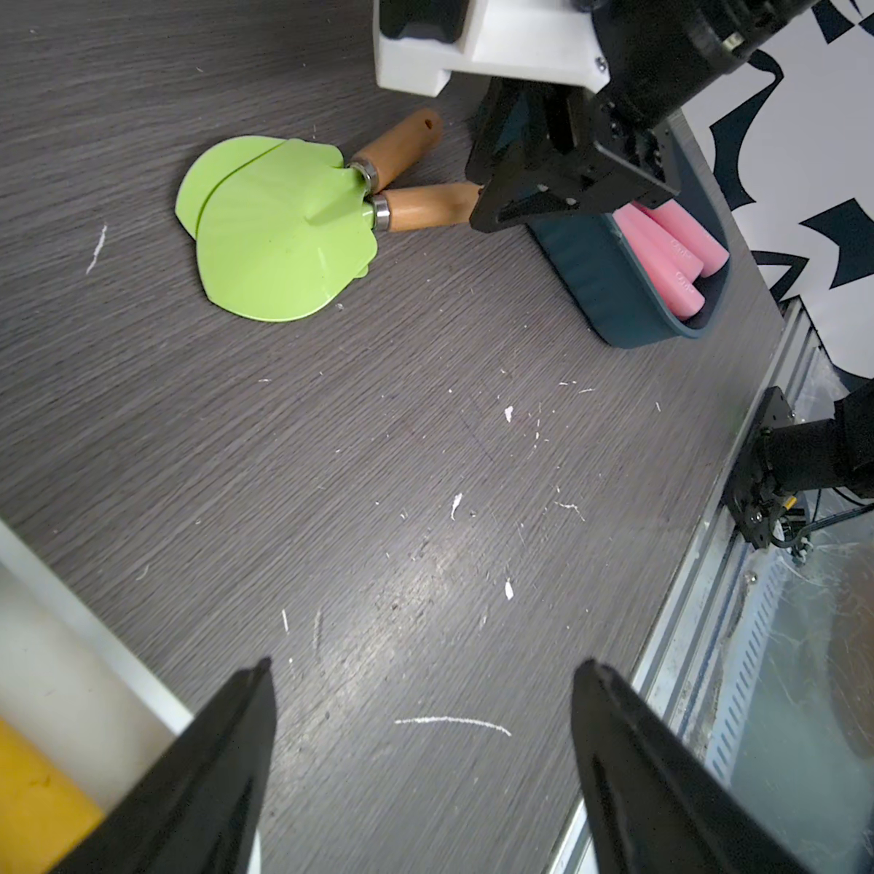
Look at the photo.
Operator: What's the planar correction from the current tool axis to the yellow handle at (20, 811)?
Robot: left 4.2 in and down 2.4 in
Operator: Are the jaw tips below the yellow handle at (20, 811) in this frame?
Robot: no
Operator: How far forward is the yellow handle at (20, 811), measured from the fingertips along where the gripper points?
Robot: 0.5 in
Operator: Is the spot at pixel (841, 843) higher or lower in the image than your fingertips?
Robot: lower
